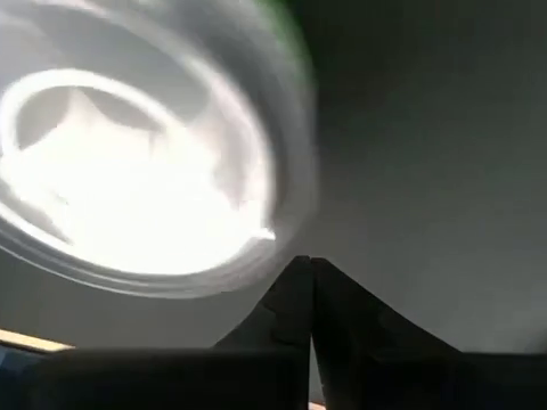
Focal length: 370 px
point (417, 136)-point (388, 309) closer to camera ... Point (388, 309).
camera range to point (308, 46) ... 0.089 m.
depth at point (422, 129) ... 0.101 m.
